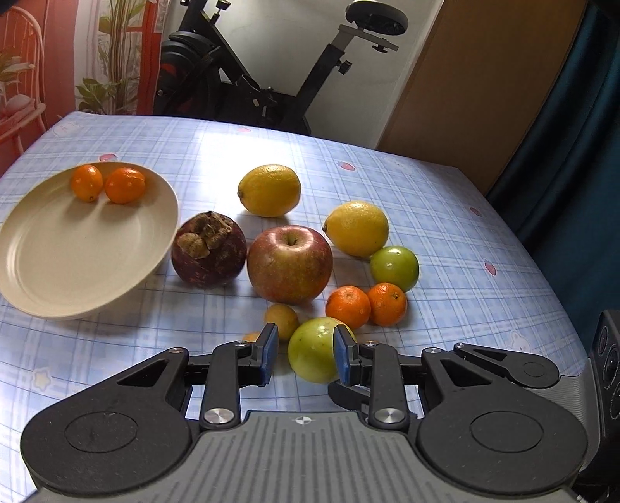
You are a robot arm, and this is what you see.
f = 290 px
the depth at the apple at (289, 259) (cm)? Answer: 19.4 cm
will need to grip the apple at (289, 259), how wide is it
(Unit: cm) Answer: 6.2 cm
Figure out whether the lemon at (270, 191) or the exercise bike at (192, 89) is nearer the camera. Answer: the lemon
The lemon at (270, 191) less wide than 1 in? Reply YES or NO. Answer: NO
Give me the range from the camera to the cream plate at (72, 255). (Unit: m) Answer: 0.193 m
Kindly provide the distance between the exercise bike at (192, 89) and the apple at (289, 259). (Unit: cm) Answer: 108.7 cm
